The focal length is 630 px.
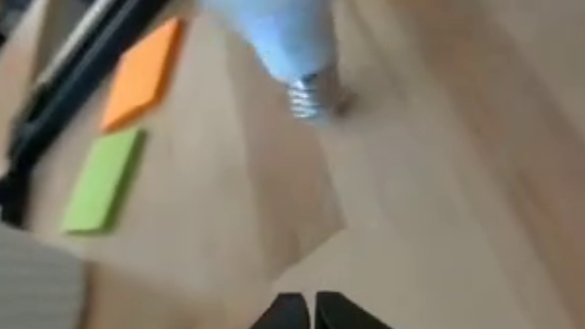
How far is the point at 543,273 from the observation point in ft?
0.598

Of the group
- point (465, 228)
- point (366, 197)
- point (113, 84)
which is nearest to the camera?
point (465, 228)

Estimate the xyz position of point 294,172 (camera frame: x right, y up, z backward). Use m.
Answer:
(0.000, -0.004, -0.293)

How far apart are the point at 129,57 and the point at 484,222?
383 mm

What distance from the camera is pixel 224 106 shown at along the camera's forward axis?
1.223 feet

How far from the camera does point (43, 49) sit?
0.986 m

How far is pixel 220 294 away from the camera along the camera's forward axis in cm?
29.0

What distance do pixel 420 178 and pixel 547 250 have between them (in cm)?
5.9

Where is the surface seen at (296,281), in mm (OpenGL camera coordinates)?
(1, -48, -257)

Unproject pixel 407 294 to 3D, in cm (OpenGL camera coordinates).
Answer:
(3.9, -4.4, -21.3)

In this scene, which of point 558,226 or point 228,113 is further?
point 228,113

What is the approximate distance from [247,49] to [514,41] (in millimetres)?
185

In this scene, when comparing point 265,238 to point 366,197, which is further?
point 265,238

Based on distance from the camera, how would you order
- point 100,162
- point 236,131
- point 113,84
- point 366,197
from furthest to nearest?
point 113,84
point 100,162
point 236,131
point 366,197

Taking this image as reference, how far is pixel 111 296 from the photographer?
368mm

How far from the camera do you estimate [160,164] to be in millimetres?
401

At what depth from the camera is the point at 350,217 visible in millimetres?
251

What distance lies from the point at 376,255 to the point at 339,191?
40 millimetres

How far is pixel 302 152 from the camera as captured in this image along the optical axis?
29.4cm

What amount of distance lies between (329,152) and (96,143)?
27.0 cm

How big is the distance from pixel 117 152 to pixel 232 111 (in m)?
0.128

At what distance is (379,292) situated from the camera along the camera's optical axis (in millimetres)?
222

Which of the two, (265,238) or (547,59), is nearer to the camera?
(547,59)
